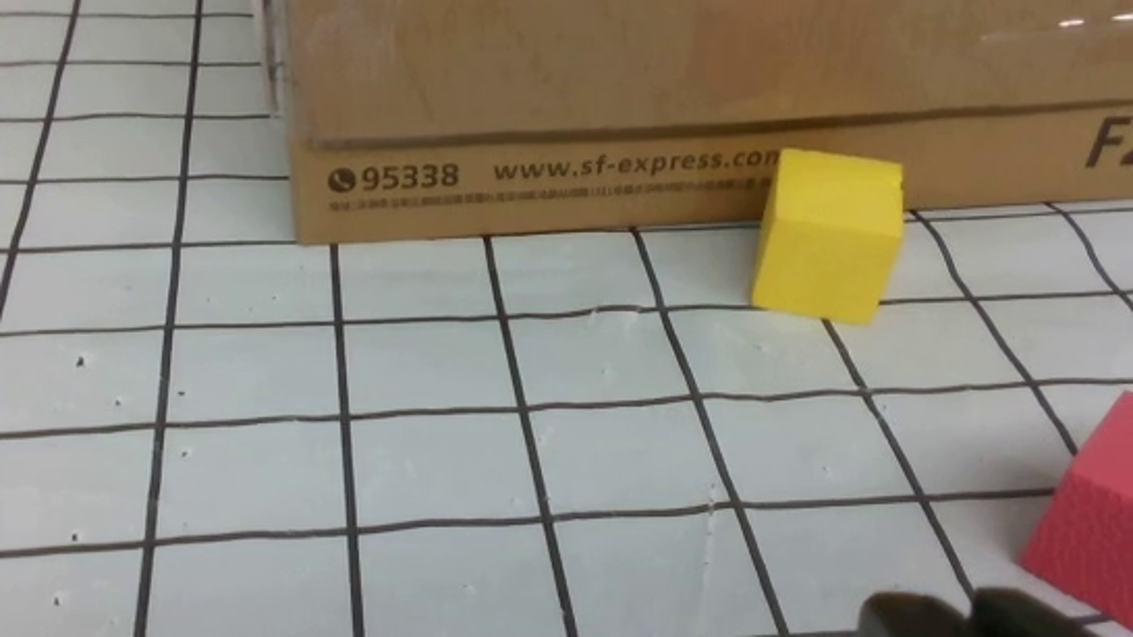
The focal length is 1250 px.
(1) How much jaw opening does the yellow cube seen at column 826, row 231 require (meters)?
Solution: 0.038
